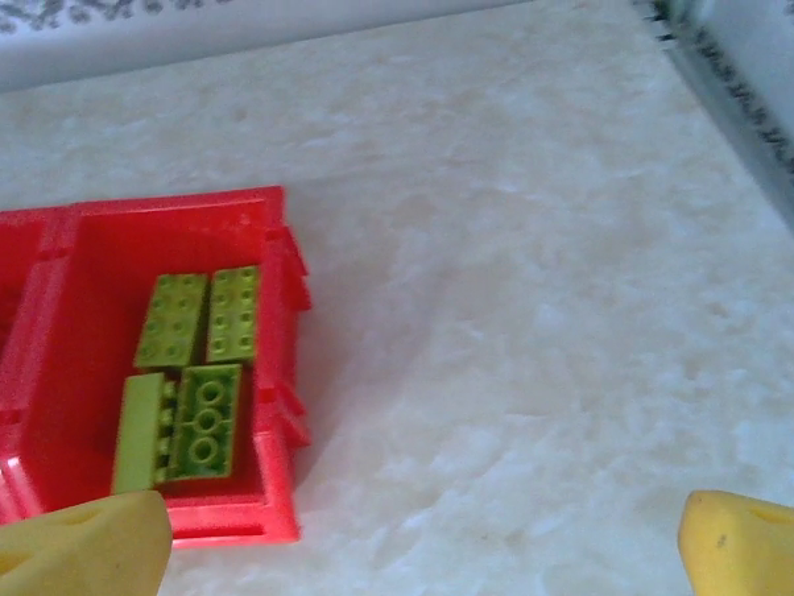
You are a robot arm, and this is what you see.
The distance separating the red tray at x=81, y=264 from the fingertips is 26.5 centimetres.
